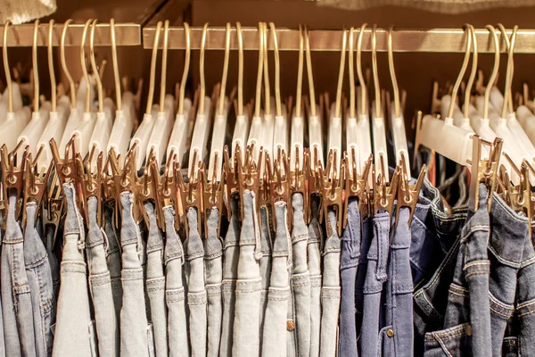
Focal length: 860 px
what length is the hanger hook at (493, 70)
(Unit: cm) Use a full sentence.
The physical length of the hanger hook at (493, 70) comes to roughly 9.9 cm.
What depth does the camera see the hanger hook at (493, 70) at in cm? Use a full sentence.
The hanger hook at (493, 70) appears at a camera distance of 93.1 cm.
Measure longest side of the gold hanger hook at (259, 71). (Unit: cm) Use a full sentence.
End to end, the gold hanger hook at (259, 71) spans about 10.5 cm.
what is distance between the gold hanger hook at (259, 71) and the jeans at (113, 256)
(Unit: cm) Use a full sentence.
The direct distance between the gold hanger hook at (259, 71) and the jeans at (113, 256) works out to 25.4 cm.
